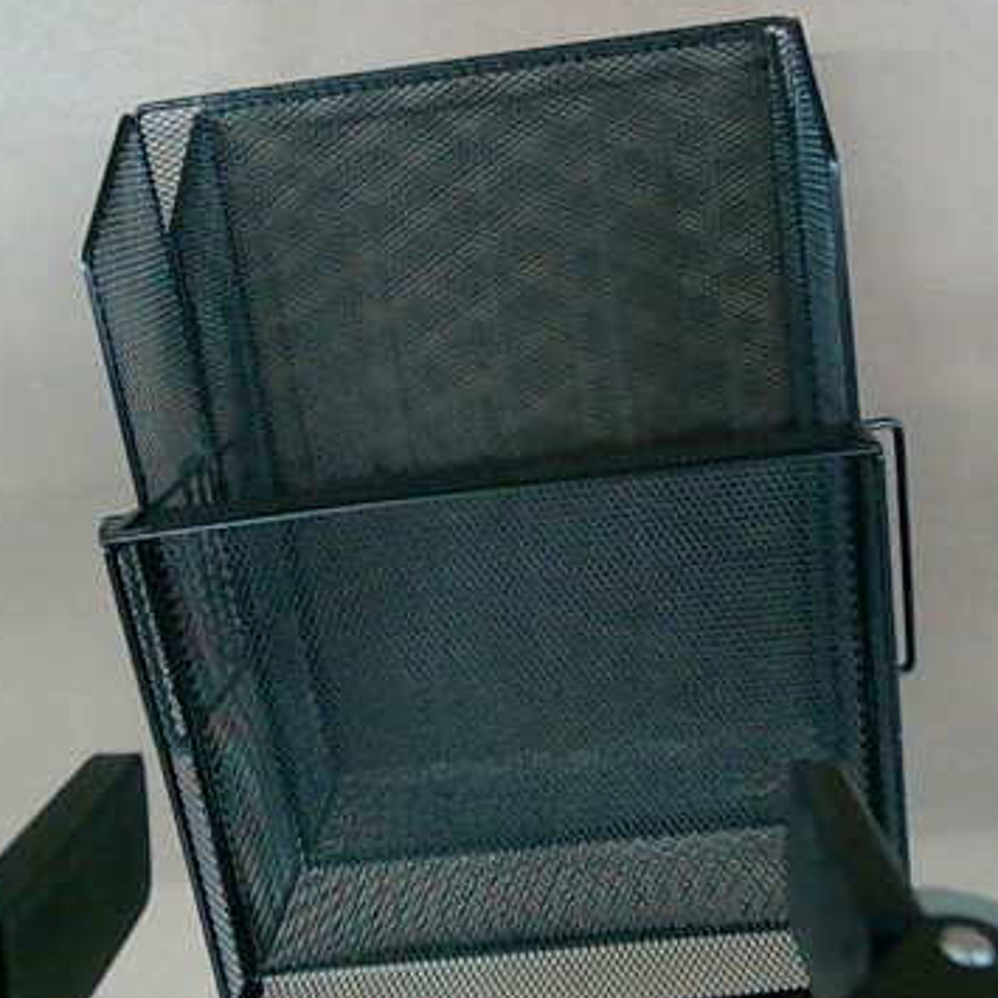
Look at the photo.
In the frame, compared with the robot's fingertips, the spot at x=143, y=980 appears lower.
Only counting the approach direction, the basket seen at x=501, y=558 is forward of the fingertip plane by 0.329 meters.
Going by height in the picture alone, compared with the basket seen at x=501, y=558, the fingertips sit lower.
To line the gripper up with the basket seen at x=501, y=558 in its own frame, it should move 0.008 meters to the left and 0.054 meters down.
